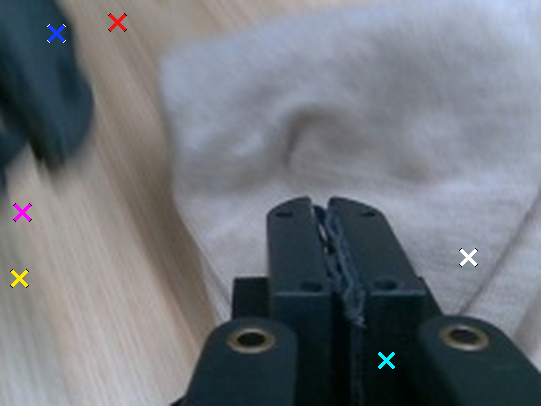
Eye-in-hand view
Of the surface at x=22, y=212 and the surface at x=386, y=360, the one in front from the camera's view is the surface at x=386, y=360.
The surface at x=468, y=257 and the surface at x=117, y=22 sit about 151 millimeters from each other.
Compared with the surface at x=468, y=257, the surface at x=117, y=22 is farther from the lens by 97 millimeters.
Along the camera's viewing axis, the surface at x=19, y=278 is 145 millimeters out.
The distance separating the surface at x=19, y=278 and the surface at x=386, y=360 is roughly 109 millimeters.
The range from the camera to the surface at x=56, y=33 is 93 millimeters.
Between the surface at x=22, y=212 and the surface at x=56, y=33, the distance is 78 millimeters.
